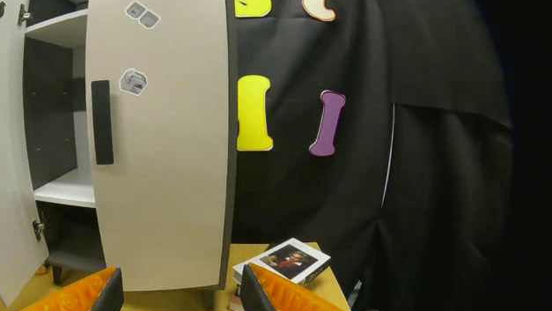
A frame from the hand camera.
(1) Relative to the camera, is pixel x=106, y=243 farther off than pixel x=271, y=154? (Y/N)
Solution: N
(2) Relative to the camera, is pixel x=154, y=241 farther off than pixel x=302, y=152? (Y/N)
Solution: N
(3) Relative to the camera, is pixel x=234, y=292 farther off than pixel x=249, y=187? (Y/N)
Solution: N
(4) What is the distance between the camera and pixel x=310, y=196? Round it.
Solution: 106cm
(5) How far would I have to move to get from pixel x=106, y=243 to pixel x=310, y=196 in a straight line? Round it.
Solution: 80cm
